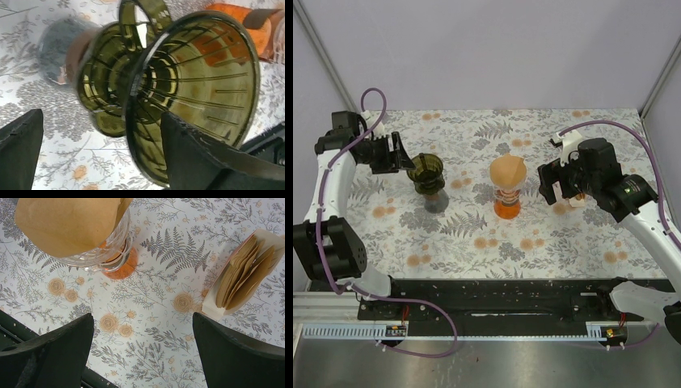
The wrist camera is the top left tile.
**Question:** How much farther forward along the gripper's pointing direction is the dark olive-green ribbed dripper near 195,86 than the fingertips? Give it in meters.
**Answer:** About 0.06 meters, forward only.

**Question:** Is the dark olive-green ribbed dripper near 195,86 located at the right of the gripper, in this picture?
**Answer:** yes

